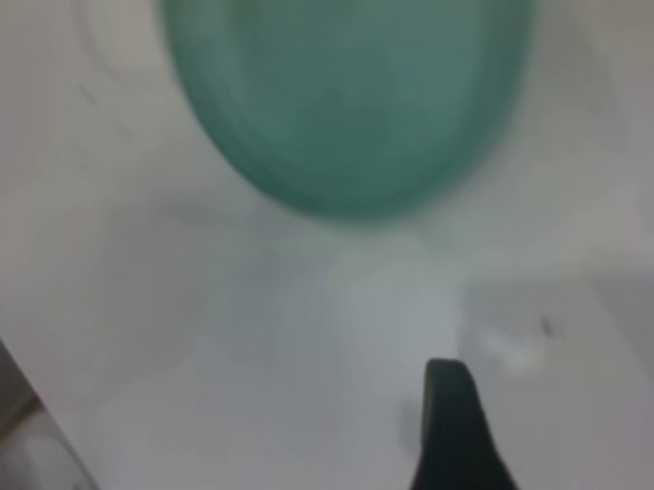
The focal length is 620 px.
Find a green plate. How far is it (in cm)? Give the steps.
Location: (346, 101)
Edges: (192, 110), (508, 110)
Apparent size = 508 - 192 = 316 px
Real size ≈ 17.0 cm
Distance = focal length · real size / apparent size = 620 · 17.0 / 316 = 33.4 cm
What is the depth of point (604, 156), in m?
0.30
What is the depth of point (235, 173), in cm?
34.6
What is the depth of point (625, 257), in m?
0.30
